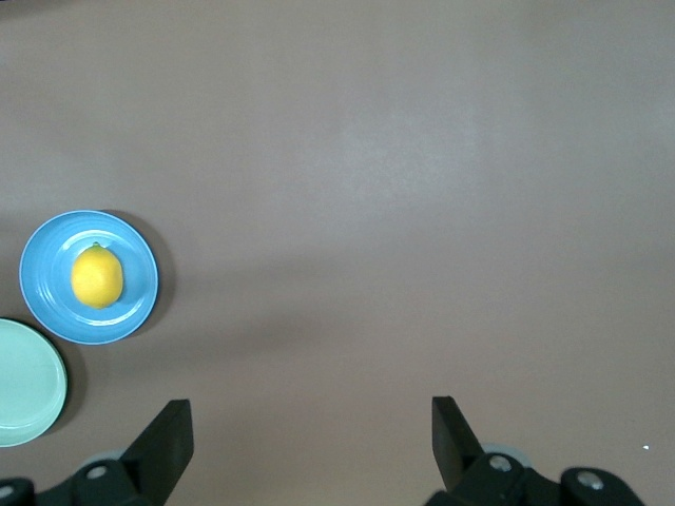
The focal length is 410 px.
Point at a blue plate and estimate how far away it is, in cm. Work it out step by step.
Pixel: (57, 242)
Edges: (20, 277), (157, 277)
Apparent span = 157 - 20 = 137 px
Physical span ~ 19.7 cm
Distance from the camera = focal length * physical span / apparent span = 410 * 19.7 / 137 = 59.0 cm
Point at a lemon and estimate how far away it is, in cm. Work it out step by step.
Pixel: (97, 281)
Edges: (77, 258), (117, 298)
Apparent span = sqrt((117 - 77)**2 + (298 - 258)**2) = 57 px
Physical span ~ 7.5 cm
Distance from the camera = focal length * physical span / apparent span = 410 * 7.5 / 57 = 53.9 cm
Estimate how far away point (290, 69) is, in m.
0.583
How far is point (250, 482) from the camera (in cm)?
64.8
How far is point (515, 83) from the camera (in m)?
0.590
